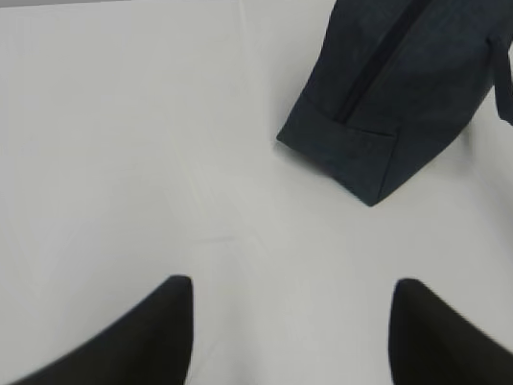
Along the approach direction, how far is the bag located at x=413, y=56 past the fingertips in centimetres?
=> about 18.8 cm
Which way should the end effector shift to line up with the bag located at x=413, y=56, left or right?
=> right
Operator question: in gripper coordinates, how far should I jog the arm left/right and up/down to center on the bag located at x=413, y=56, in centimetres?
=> right by 7.2 cm; up by 4.8 cm
